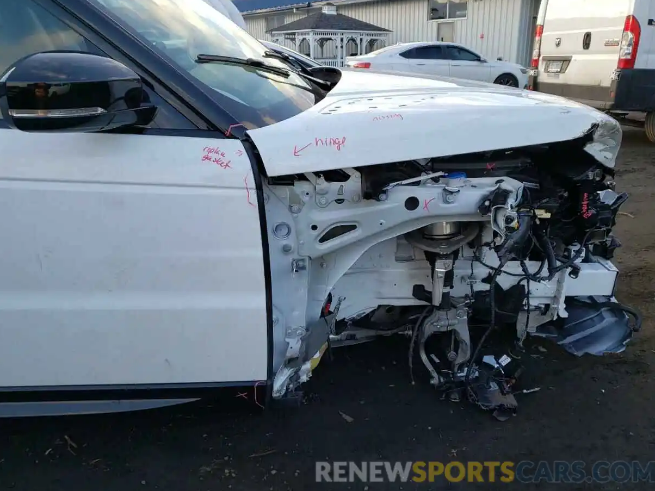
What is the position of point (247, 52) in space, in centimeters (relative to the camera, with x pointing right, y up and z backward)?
(-37, 89, -245)

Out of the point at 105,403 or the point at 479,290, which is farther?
the point at 479,290

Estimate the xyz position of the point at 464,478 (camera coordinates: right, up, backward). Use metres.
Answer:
(0.56, -0.96, -2.21)

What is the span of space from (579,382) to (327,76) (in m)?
2.20

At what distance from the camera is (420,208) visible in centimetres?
203

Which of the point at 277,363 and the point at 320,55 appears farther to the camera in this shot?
the point at 320,55

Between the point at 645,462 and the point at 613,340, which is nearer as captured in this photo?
the point at 645,462

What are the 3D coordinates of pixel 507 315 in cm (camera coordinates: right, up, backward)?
(86, -33, -257)

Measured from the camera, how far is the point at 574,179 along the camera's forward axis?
7.57ft

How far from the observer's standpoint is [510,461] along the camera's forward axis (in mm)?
2279

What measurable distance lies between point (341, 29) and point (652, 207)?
55.3 feet

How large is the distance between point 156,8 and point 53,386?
1484 millimetres

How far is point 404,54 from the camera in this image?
13132 millimetres

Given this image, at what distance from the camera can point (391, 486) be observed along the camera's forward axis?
2.17 m

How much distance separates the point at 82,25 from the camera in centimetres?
175

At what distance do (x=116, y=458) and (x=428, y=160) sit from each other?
1811mm

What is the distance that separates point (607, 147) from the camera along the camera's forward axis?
222cm

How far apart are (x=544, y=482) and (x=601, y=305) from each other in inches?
40.0

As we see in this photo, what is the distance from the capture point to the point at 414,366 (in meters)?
2.92

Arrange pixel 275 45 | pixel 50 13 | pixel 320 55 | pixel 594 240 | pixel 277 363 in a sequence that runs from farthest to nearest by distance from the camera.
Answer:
pixel 320 55, pixel 275 45, pixel 594 240, pixel 277 363, pixel 50 13

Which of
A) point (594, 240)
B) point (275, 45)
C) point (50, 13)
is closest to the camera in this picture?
point (50, 13)

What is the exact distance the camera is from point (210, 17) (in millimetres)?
2551

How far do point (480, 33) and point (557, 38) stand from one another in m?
9.94
